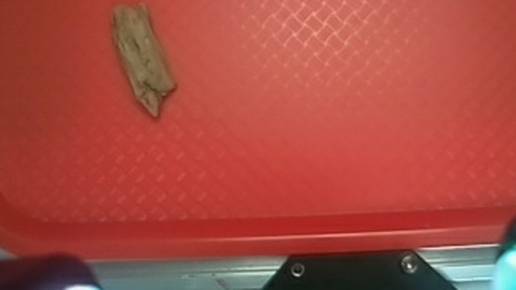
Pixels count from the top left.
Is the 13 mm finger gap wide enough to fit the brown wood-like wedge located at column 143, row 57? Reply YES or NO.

NO

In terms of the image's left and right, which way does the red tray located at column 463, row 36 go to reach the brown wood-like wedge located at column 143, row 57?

left

